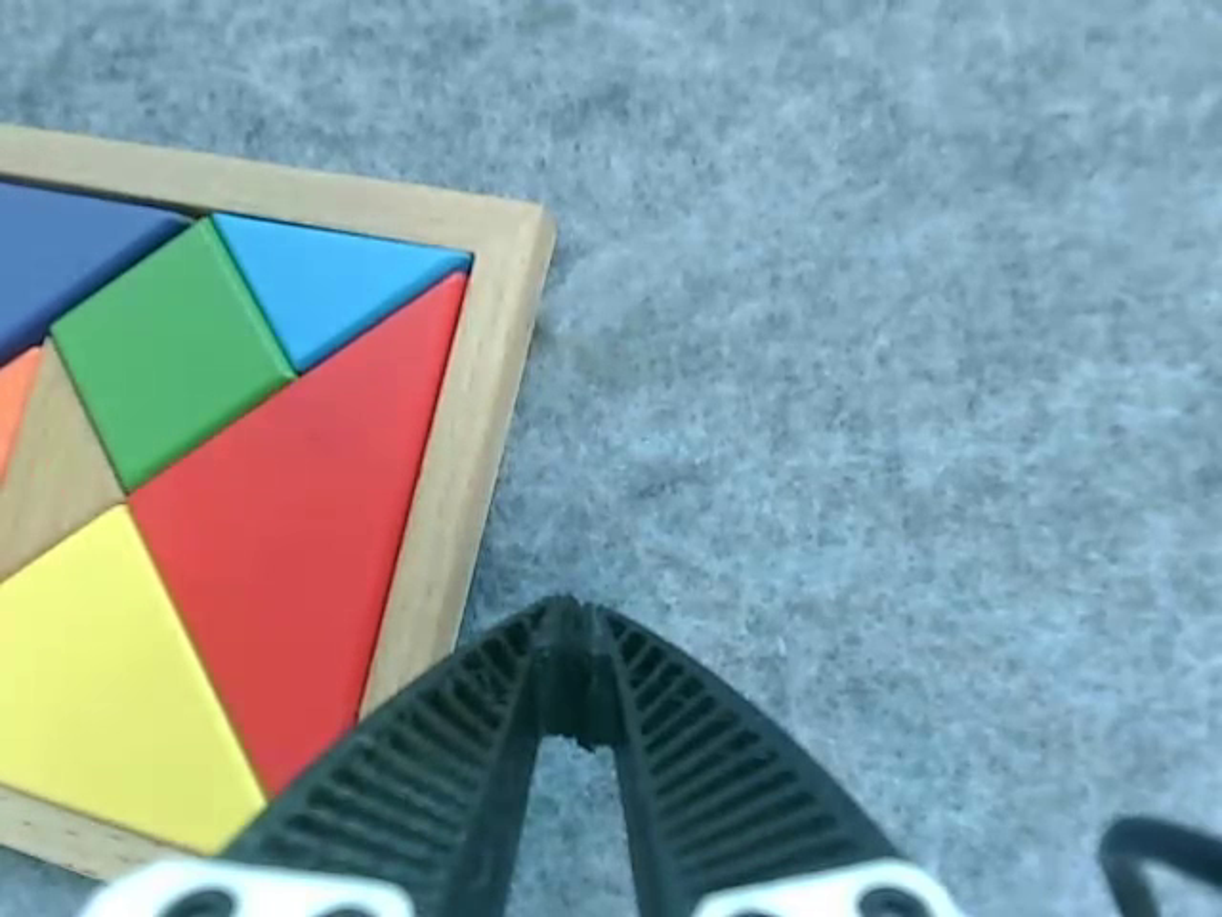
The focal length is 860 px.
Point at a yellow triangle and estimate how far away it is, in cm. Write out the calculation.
Pixel: (117, 734)
Opposite edges: (26, 567), (155, 838)
Span in pixels = √((155 − 26)² + (838 − 567)²) = 300 px
True span ≈ 4.9 cm
Depth = focal length × true span ÷ span in pixels = 860 × 4.9 ÷ 300 = 14.0 cm
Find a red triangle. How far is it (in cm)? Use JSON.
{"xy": [273, 526], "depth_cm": 13.6}
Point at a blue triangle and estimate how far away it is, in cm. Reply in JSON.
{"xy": [325, 285], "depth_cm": 14.1}
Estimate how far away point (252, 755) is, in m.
0.131
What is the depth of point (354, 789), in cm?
8.6
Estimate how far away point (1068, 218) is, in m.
0.134
